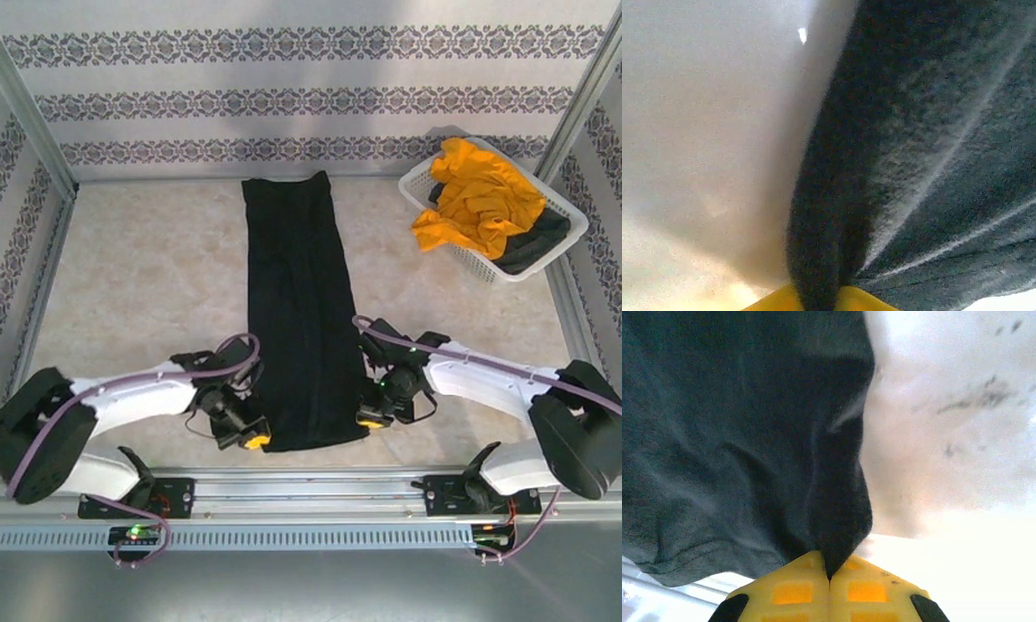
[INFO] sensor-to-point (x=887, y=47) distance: 2.5 inches
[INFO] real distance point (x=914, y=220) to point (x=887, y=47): 2.1 inches
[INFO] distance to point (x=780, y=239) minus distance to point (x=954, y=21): 0.8 inches
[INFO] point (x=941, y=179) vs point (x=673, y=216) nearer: point (x=673, y=216)
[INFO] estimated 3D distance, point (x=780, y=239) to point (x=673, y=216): 0.9 inches
